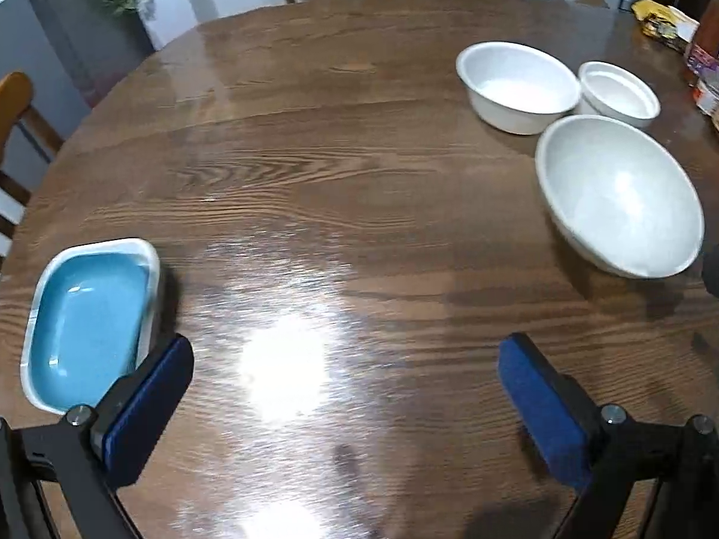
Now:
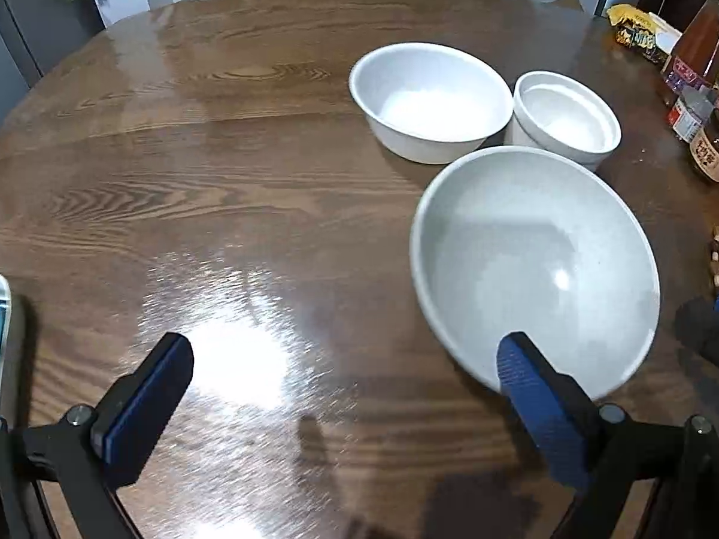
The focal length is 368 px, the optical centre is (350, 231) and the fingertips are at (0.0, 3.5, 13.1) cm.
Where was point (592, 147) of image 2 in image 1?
[640, 115]
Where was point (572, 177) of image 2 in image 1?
[631, 137]
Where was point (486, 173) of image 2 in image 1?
[572, 137]
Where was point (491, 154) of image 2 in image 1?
[574, 121]
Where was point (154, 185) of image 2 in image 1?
[287, 157]
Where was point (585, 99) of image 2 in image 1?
[629, 82]
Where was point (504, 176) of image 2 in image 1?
[585, 138]
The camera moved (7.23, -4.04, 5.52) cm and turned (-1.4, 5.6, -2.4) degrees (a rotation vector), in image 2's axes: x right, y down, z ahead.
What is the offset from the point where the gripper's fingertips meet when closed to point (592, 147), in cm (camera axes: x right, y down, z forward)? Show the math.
Same point in image 1: (640, 115)
Lens distortion: too large to triangulate
Depth by eye ≈ 22.3 cm
Right of the camera ≈ 17.8 cm
Down from the camera ≈ -6.2 cm
Offset = (right, down, depth) - fingertips = (17.8, -6.2, 22.3) - (0.0, 3.5, 13.1) = (17.8, -9.7, 9.2) cm
Between the fingers? no
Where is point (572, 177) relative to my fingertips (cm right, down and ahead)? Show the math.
Same point in image 1: (631, 137)
Lens distortion: too large to triangulate
Depth by eye ≈ 19.0 cm
Right of the camera ≈ 13.3 cm
Down from the camera ≈ -3.2 cm
Offset = (right, down, depth) - fingertips = (13.3, -3.2, 19.0) - (0.0, 3.5, 13.1) = (13.3, -6.7, 5.9) cm
Between the fingers? no
